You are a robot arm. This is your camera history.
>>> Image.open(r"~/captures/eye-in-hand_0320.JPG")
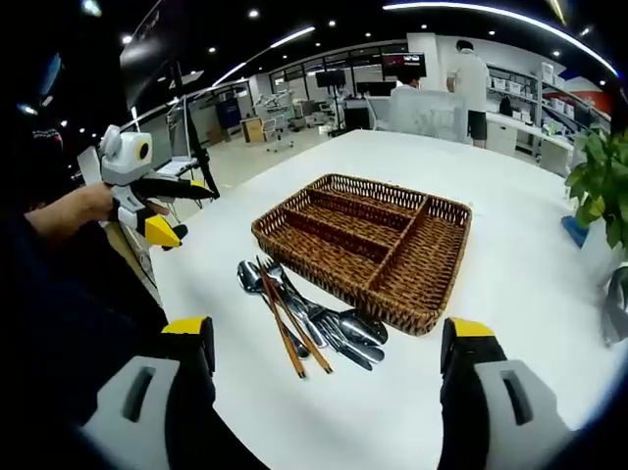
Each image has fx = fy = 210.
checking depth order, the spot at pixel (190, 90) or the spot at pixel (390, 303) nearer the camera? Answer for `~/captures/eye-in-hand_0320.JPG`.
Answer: Looks like the spot at pixel (390, 303).
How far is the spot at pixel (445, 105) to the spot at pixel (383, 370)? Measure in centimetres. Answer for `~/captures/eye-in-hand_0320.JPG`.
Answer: Estimated: 116.8 centimeters.
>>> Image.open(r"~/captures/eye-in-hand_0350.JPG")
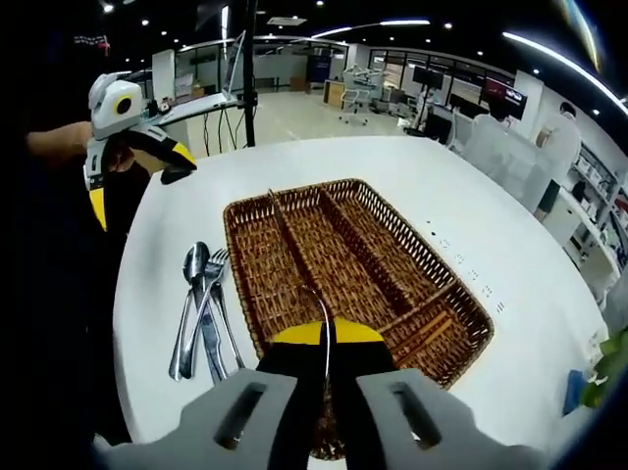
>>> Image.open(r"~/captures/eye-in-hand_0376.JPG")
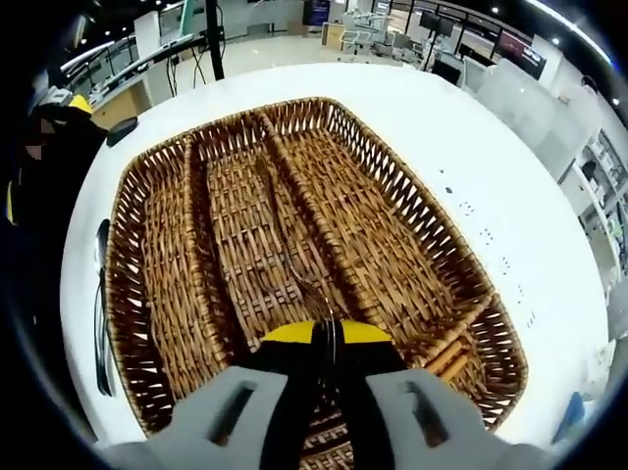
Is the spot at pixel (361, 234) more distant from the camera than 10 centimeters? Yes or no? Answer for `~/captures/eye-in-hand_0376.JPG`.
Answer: Yes
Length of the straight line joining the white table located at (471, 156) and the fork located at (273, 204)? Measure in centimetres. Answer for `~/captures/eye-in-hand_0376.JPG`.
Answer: It comes to 31.8 centimeters.
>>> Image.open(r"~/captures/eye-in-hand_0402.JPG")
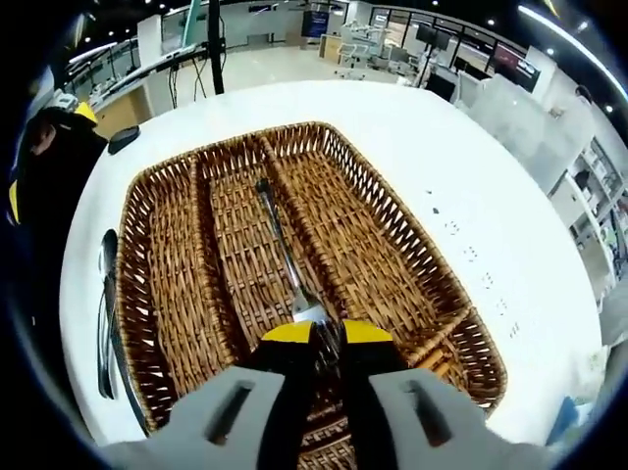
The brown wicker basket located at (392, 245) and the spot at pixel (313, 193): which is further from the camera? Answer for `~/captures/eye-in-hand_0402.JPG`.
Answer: It's the spot at pixel (313, 193).
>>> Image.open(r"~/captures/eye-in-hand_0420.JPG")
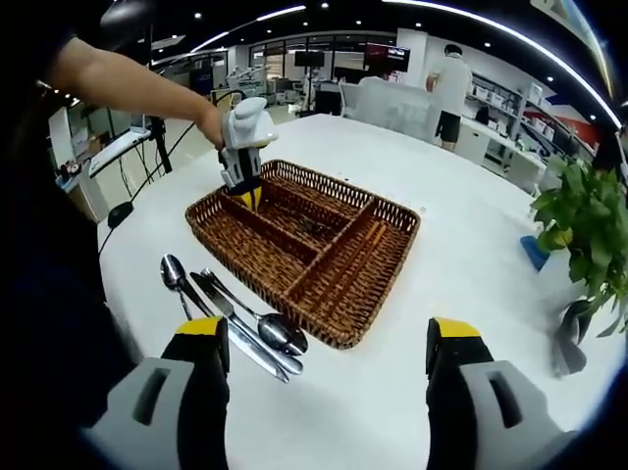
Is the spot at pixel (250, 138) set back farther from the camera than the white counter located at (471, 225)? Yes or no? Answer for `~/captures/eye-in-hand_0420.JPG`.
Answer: No
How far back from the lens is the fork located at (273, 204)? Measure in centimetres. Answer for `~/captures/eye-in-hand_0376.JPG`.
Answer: That's 18.0 centimeters.
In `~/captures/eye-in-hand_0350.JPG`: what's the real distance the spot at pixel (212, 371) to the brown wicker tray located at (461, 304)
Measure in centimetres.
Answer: Roughly 32.9 centimeters in a straight line.
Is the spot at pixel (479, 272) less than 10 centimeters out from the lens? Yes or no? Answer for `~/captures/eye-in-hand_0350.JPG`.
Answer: No
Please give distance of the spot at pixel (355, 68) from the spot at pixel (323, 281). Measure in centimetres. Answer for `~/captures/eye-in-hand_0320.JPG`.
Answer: My estimate is 550.2 centimeters.
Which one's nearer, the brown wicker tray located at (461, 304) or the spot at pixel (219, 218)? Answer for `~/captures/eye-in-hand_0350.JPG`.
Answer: The brown wicker tray located at (461, 304).
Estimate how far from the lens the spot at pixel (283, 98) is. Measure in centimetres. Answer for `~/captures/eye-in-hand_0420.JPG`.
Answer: 431.4 centimeters or so.
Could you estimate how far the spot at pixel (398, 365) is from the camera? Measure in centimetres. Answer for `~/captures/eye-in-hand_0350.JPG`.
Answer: Approximately 19.1 centimeters.
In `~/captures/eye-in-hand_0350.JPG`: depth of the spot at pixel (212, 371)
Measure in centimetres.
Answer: It's about 16.9 centimeters away.
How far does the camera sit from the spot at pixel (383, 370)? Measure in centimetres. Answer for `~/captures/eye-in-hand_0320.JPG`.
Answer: Estimated at 19.7 centimeters.
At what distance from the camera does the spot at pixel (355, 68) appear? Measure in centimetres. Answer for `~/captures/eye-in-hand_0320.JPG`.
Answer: About 397.6 centimeters from the camera.
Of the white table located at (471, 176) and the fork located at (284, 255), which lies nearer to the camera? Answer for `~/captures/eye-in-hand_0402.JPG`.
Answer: The fork is nearer.
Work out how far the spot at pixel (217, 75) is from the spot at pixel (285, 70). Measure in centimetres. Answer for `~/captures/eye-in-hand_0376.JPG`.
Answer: Just about 34.9 centimeters.
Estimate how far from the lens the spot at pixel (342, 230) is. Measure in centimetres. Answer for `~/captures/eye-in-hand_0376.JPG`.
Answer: The depth is 16.9 centimeters.
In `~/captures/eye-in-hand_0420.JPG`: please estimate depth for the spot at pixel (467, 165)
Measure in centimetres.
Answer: Close to 73.4 centimeters.
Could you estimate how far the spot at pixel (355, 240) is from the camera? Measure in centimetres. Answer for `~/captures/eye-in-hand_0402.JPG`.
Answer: The spot at pixel (355, 240) sits about 20.0 centimeters away.
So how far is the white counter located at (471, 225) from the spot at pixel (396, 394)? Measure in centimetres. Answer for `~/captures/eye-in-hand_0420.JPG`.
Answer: Somewhere around 42.9 centimeters.
